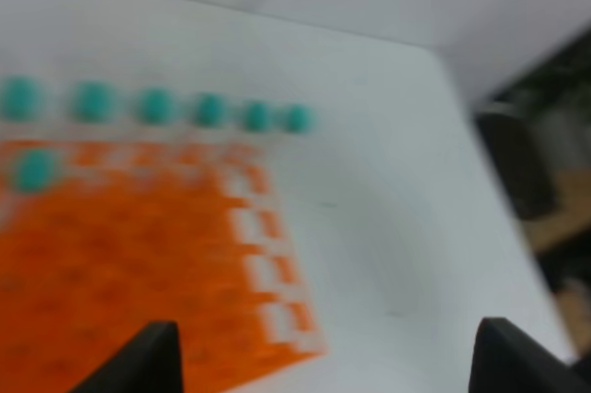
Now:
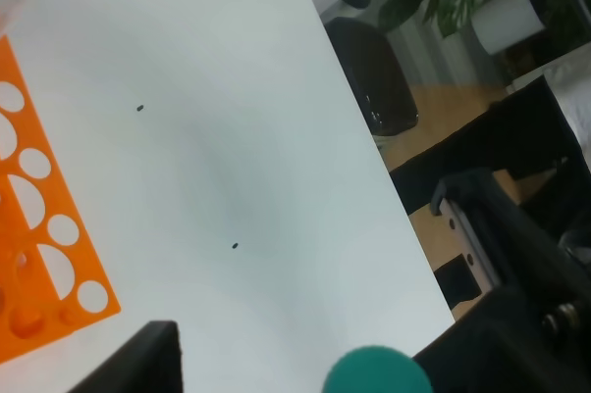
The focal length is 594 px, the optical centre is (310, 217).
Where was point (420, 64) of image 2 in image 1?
[565, 147]
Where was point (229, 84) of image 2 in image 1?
[391, 182]
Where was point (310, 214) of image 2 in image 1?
[460, 291]
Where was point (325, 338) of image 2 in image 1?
out of view
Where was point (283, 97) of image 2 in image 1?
[435, 191]
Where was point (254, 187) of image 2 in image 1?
[412, 267]
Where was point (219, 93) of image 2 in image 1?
[383, 190]
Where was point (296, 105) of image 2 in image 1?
[446, 197]
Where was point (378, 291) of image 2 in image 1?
hidden
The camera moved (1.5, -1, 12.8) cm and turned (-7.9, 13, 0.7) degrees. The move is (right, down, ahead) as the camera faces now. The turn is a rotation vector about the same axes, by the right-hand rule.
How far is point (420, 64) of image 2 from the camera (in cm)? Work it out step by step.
Same point in image 1: (565, 147)
Lens distortion: small
With the camera's turn undone = (565, 147) rotated by (7.9, -13, -0.7) degrees = (420, 67)
Disparity in y = 67 - 64 = 3 px, too small to triangulate
Estimated depth ≈ 337.9 cm
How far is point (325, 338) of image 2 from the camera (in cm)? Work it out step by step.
Same point in image 1: out of view, so can't triangulate
Estimated depth ≈ 60.4 cm
